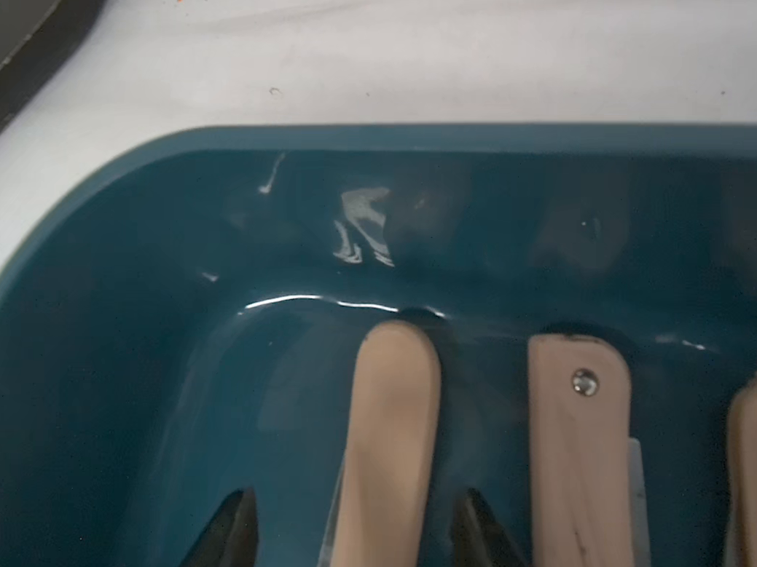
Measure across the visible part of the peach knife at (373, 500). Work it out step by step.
True size ≈ 2.0 cm
Opposite edges: (339, 494), (424, 509)
Size in the image = sqrt((424 - 339)^2 + (509 - 494)^2) = 86 px
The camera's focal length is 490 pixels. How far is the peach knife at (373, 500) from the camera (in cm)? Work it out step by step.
Depth = focal length * true size / size in the image = 490 * 2.0 / 86 = 11.4 cm
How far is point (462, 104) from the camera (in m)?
0.163
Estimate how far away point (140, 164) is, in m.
0.107
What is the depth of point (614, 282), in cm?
10.8
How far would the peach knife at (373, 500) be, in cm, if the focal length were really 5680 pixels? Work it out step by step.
Depth = focal length * true size / size in the image = 5680 * 2.0 / 86 = 132.1 cm
